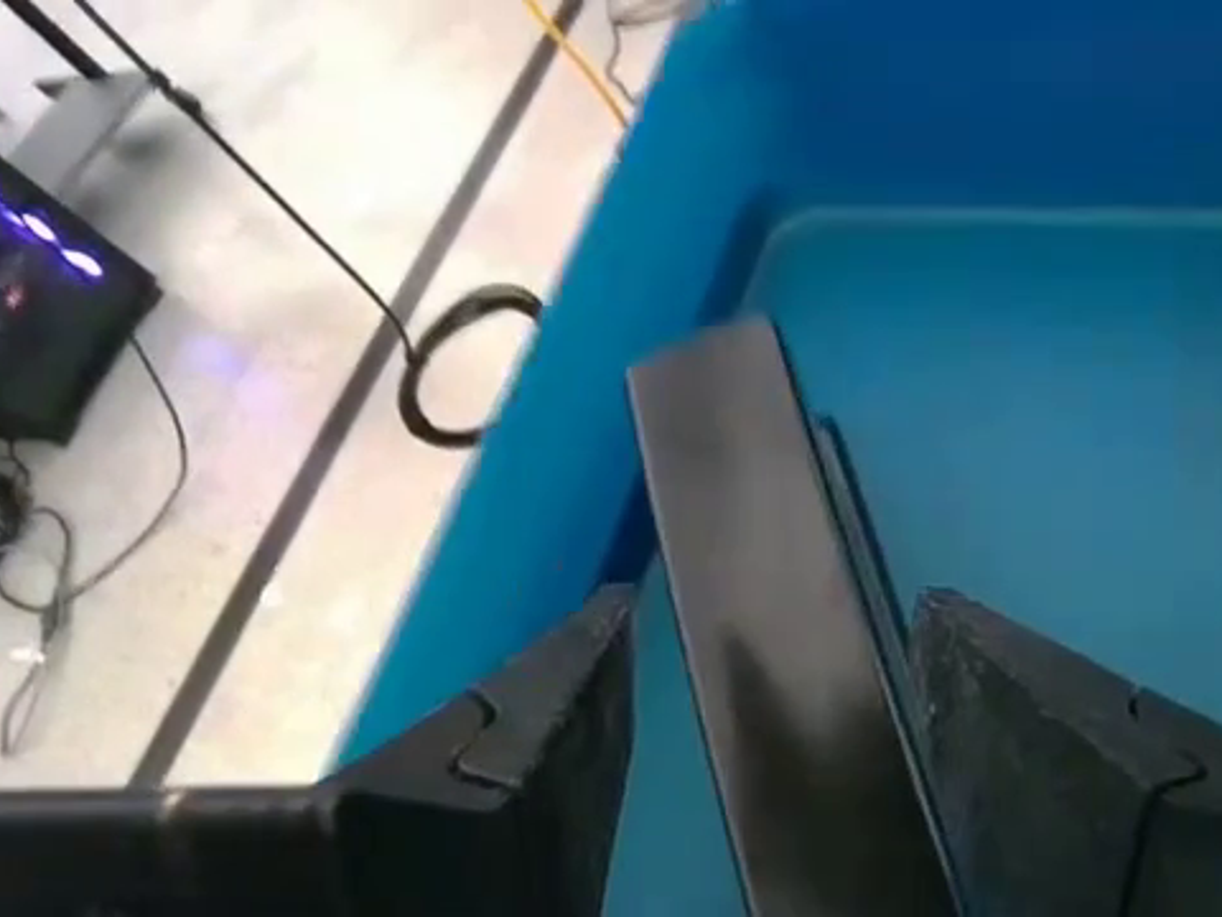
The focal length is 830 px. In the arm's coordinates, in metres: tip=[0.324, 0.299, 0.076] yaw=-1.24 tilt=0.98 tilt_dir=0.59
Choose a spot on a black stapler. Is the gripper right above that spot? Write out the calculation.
Black stapler: at (767, 612)
Going straight down, the gripper lands at: (797, 651)
Gap right in the image ≈ -0.004 m
Gap up in the image ≈ 0.007 m
Image right, in the arm's axes = (cos(yaw), sin(yaw)) = (cos(-1.24), sin(-1.24)) = (0.325, -0.946)
Image up, in the arm's axes = (-sin(yaw), cos(yaw)) = (0.946, 0.325)
Move = gap right × image right + gap up × image up = -0.004 × (0.325, -0.946) + 0.007 × (0.946, 0.325) = (0.005, 0.006) m
Target = tip + move = (0.324, 0.299) + (0.005, 0.006) = (0.329, 0.305) m
Distance to move = √(0.005² + 0.006²) = 0.008 m
Lined up (within 0.02 m)? 0.008 < 0.02, so yes
